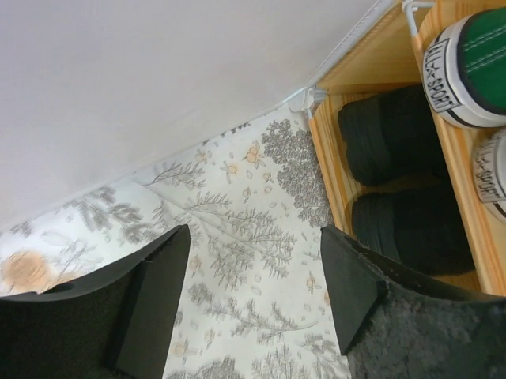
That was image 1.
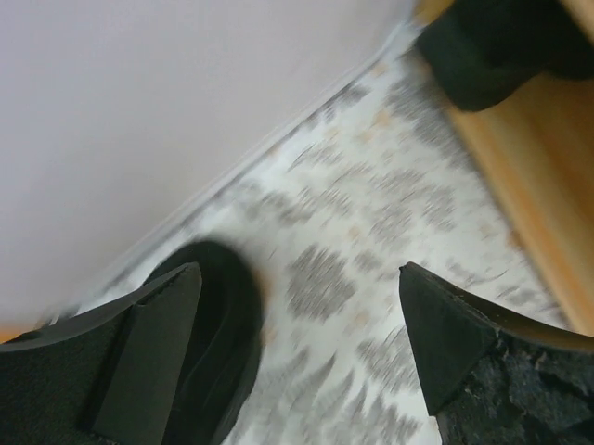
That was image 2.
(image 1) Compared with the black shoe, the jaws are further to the left in the image.
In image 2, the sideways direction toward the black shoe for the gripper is right.
